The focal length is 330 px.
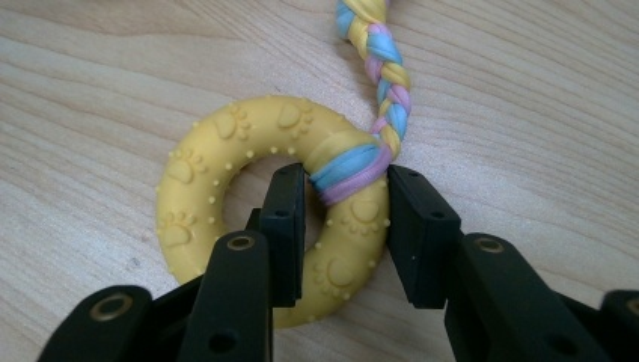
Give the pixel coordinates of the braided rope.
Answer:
[380,68]

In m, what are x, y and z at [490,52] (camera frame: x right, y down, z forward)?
(0.067, -0.050, 0.127)

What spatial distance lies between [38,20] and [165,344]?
14.2 cm

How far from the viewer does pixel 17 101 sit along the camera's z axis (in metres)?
0.12

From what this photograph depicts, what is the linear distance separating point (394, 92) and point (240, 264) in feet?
0.21

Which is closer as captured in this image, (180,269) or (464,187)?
(180,269)

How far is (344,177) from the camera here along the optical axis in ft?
0.28

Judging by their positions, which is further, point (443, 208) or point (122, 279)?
point (122, 279)

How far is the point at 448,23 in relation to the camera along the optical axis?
12.9 centimetres

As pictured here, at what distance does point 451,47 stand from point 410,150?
0.04m

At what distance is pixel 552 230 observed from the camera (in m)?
0.12

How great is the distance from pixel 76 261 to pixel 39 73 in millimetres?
74

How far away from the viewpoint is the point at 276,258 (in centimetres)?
7.0

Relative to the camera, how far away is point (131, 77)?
125 millimetres

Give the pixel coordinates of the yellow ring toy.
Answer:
(228, 172)

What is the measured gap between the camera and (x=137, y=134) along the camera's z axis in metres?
0.12

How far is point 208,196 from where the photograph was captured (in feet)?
0.29

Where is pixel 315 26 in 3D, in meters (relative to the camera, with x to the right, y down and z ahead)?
(-0.001, -0.061, 0.129)
